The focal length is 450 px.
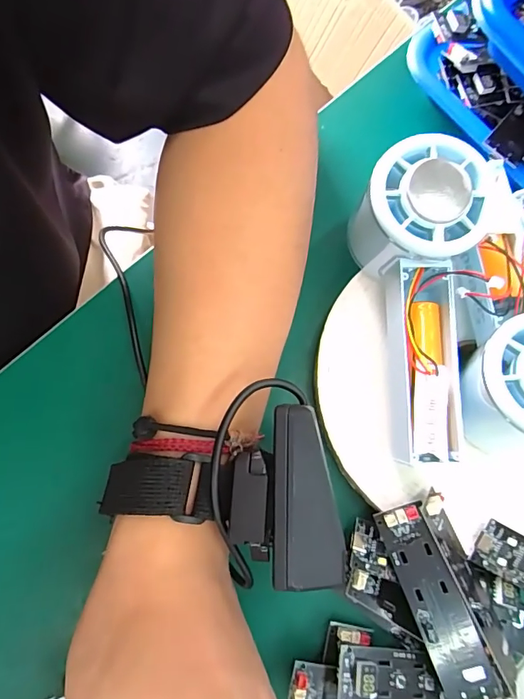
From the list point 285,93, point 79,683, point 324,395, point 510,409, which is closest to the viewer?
point 79,683

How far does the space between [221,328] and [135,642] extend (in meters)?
0.121

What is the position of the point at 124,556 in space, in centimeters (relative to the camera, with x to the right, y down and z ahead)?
(-5.4, 8.1, 17.9)

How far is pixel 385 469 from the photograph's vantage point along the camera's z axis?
0.235m

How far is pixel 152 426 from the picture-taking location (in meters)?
0.192

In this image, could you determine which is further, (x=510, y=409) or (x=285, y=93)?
(x=285, y=93)

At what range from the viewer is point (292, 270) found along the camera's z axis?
0.718ft

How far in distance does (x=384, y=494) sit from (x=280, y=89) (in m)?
0.200

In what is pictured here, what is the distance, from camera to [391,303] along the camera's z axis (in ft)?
0.815

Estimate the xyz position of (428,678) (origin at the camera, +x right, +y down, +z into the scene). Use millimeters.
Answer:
(78, 153, 212)

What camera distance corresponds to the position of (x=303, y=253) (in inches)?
8.82

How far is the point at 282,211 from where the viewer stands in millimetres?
210

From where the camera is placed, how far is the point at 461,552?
0.738 feet

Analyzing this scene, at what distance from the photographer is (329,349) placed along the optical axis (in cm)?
24.8

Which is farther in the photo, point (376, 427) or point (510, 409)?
point (376, 427)

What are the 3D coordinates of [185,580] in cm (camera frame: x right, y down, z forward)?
(-3.0, 9.0, 17.7)

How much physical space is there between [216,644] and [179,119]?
212mm

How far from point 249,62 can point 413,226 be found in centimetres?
10.0

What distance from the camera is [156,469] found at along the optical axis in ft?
0.596

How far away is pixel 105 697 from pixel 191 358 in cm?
12.3

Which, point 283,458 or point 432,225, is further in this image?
point 432,225

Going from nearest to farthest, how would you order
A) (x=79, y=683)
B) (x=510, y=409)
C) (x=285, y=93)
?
1. (x=79, y=683)
2. (x=510, y=409)
3. (x=285, y=93)

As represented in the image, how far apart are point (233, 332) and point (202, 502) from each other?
72mm
